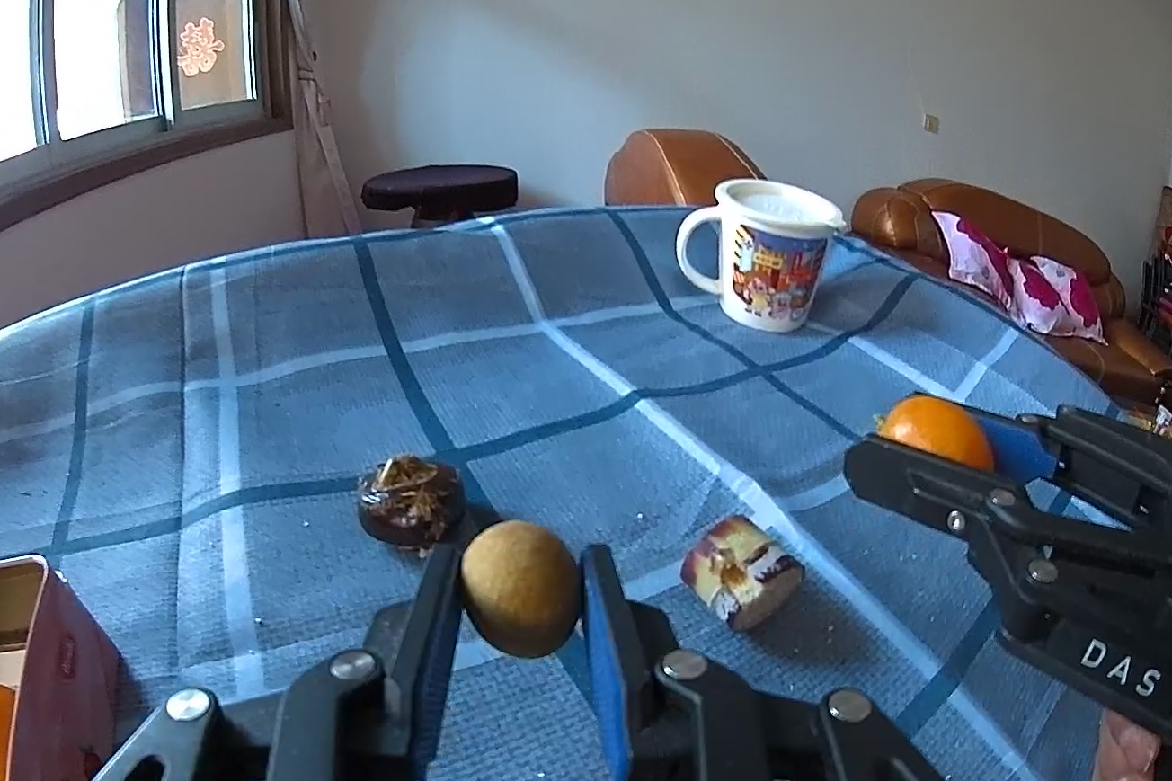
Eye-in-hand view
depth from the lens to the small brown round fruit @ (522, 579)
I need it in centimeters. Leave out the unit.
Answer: 10
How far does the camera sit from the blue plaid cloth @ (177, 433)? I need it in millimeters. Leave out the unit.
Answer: 257
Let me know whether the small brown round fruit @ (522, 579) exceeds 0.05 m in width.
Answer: no
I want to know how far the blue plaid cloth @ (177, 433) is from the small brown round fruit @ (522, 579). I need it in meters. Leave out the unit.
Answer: 0.24
